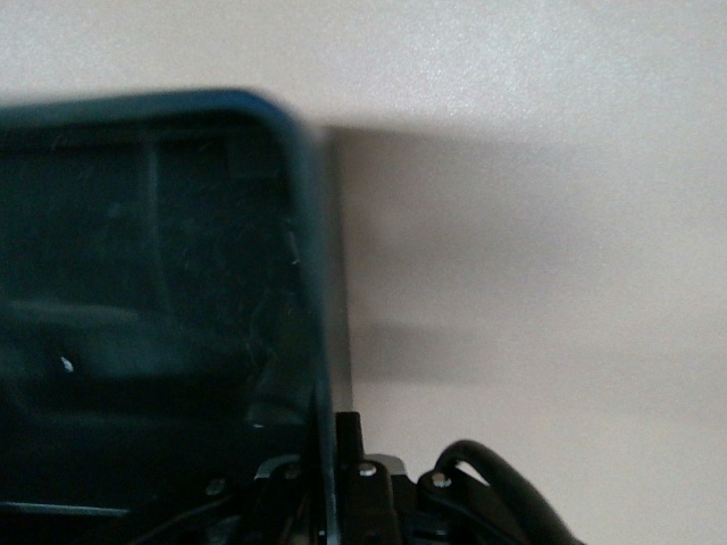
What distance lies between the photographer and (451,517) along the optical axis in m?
0.098

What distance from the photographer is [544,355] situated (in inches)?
7.89

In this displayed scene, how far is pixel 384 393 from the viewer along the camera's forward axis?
217mm

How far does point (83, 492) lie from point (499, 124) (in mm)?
282

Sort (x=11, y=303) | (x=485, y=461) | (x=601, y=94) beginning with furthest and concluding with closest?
(x=11, y=303)
(x=601, y=94)
(x=485, y=461)

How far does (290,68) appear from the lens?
170mm

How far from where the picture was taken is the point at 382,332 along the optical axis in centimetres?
20.5

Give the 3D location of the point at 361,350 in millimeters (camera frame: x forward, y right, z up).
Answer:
(210, -2, -36)

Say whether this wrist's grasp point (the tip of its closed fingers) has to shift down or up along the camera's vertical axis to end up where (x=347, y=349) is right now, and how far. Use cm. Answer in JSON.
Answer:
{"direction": "up", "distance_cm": 2.4}

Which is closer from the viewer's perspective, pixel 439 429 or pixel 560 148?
pixel 560 148

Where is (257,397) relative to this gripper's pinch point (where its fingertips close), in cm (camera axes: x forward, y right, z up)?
(5.5, -4.4, -0.2)

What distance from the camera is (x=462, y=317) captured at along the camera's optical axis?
0.198m

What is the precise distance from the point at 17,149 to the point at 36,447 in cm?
15.8

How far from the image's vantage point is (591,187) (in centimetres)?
17.3

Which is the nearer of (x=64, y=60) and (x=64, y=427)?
(x=64, y=60)

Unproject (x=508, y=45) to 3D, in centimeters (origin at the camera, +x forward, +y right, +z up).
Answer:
(16.0, 5.2, 8.4)

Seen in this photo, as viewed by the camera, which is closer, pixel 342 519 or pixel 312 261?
pixel 342 519

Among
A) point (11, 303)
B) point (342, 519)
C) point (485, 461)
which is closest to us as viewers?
point (342, 519)

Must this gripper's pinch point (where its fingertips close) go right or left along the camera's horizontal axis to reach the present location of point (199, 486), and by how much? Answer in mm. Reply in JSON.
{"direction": "left", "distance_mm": 31}

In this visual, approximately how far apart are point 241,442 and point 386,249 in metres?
0.127

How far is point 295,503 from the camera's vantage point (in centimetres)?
10.2

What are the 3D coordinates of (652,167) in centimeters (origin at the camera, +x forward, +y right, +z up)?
(16.8, 11.1, 4.1)

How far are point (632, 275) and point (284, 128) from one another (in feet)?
0.513

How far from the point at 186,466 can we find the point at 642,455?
23.2cm

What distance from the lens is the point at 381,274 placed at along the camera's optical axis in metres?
0.195

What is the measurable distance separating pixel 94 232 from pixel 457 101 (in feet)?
0.548

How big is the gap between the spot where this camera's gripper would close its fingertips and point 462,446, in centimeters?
4.8
